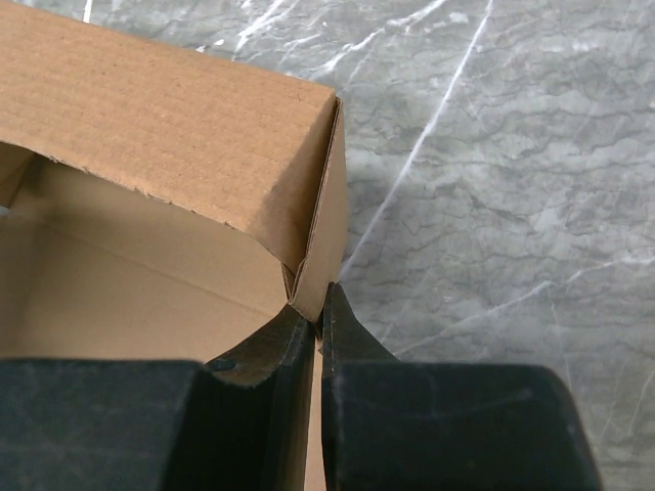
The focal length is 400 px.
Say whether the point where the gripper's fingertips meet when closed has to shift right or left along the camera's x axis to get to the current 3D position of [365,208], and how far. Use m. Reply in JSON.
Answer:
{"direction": "right", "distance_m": 0.020}

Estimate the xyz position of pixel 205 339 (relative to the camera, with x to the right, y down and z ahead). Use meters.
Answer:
(-0.060, 0.044, 0.185)

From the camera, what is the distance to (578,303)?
0.599 ft

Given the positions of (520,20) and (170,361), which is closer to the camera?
(170,361)

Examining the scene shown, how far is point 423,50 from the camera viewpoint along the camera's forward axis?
0.196 m

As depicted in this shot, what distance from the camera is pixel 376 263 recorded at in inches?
7.66

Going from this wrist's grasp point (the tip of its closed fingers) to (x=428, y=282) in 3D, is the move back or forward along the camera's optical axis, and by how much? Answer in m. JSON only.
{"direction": "forward", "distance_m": 0.042}

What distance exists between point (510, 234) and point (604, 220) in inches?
1.67

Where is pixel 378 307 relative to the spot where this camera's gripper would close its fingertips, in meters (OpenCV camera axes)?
(0.026, 0.012, 0.044)

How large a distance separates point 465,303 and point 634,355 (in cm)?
7.7

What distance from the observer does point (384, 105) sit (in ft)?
0.648

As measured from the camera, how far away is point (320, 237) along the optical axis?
0.386 feet

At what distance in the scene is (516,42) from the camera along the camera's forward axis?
191 millimetres

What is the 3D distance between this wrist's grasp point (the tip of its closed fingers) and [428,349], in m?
0.071

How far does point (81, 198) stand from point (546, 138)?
0.228 meters

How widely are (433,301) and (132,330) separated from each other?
144mm

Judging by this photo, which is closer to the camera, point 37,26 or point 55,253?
point 37,26

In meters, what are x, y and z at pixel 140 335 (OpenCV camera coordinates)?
(-0.092, 0.044, 0.190)

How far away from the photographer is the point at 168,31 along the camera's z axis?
0.213 m

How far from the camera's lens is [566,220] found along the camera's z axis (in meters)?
0.185

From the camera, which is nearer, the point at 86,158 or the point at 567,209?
the point at 86,158

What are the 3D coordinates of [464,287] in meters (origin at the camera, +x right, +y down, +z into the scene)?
(0.061, 0.021, 0.189)

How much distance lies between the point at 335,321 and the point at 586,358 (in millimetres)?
142

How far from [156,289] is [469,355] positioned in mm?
151

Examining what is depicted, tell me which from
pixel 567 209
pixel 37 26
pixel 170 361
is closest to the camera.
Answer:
pixel 170 361

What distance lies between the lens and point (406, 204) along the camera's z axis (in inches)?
7.64

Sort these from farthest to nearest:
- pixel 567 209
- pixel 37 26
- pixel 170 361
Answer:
1. pixel 567 209
2. pixel 37 26
3. pixel 170 361
